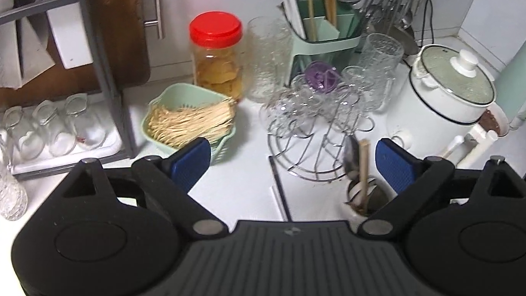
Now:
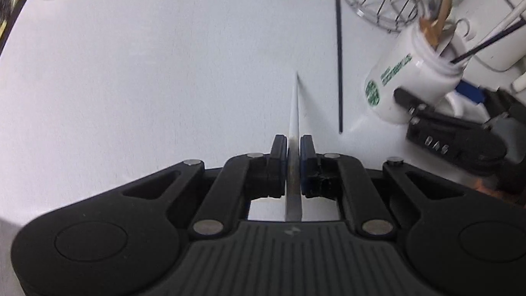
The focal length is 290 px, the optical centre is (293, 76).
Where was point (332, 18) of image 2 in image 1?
[274, 191]
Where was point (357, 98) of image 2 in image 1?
hidden
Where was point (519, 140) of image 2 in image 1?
hidden
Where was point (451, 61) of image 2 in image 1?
hidden
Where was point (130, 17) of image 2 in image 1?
hidden
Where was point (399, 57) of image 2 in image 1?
hidden
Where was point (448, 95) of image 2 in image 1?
hidden
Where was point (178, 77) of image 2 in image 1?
hidden
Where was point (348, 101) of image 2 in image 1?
hidden
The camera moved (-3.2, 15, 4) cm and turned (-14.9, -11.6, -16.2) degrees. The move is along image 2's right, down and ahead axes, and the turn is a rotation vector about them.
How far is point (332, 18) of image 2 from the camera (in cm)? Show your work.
Same point in image 1: (274, 191)
Lens distortion: too large to triangulate
Depth ~ 42.4 cm
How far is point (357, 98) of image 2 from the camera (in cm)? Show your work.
Same point in image 1: hidden, so can't triangulate
Depth ~ 35.9 cm
